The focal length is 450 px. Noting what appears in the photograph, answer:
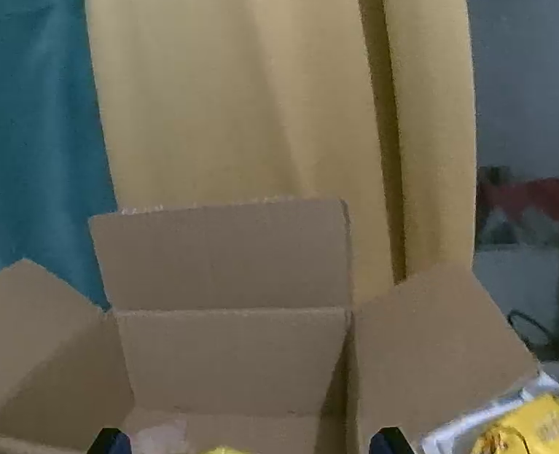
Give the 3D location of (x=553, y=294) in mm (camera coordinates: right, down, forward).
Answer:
(449, 87, 630)

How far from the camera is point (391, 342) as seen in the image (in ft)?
1.05

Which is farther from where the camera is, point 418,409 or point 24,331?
point 24,331

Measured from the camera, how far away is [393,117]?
0.42m

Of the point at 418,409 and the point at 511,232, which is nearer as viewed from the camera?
the point at 418,409

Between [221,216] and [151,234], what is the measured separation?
7.6 cm

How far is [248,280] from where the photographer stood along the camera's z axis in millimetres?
438

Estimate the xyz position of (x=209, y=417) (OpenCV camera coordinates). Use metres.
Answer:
(-0.078, 0.212, 0.467)

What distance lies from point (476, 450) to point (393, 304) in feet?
0.48

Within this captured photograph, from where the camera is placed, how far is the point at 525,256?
0.63 m

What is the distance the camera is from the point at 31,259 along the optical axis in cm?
46.5

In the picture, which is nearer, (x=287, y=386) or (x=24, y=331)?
(x=24, y=331)

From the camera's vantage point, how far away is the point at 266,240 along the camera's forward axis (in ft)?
1.39

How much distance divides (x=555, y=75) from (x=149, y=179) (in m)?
0.64

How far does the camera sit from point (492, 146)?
634 millimetres

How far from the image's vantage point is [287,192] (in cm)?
41.0

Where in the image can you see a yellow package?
(533, 444)

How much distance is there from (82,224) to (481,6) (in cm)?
65.3
